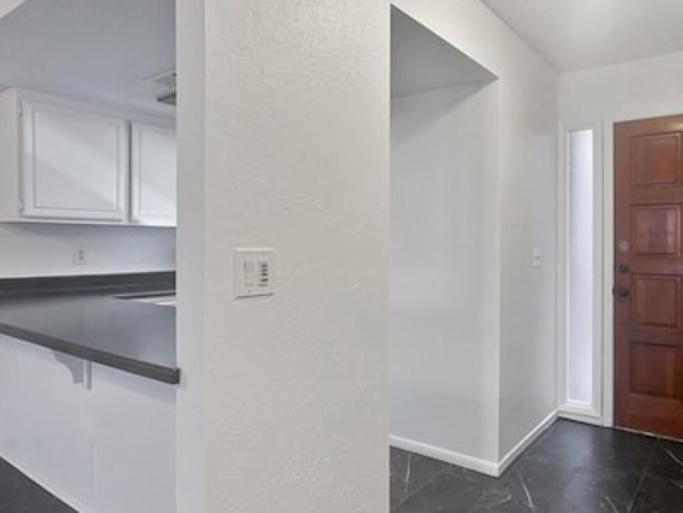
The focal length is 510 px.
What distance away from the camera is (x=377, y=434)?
172 cm

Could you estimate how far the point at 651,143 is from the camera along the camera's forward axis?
3012 mm

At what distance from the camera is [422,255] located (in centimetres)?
290

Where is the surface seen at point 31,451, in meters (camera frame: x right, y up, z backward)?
(-1.54, -1.00, -2.70)

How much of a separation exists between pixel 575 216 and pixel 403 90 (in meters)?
1.47

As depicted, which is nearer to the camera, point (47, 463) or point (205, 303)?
point (205, 303)

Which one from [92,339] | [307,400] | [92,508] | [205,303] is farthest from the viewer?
[92,508]

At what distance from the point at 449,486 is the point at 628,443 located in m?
1.26

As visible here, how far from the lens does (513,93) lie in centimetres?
274

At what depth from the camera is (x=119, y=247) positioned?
3.79 m

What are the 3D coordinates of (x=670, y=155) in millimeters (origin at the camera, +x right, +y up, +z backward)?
(1988, 606, -2933)

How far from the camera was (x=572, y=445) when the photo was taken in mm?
2842

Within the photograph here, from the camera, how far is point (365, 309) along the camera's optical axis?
5.56ft

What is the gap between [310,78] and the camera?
151 cm

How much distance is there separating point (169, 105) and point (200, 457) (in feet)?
9.02

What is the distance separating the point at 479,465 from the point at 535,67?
2.31m

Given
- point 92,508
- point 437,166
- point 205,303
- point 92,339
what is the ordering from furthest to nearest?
point 437,166, point 92,508, point 92,339, point 205,303

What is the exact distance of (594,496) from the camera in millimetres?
2212

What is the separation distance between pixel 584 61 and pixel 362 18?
208cm

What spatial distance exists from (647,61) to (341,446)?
2.99 m

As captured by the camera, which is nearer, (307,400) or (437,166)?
(307,400)

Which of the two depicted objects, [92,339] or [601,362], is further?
[601,362]

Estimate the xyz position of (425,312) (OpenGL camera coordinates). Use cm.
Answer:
(50, -33, -288)
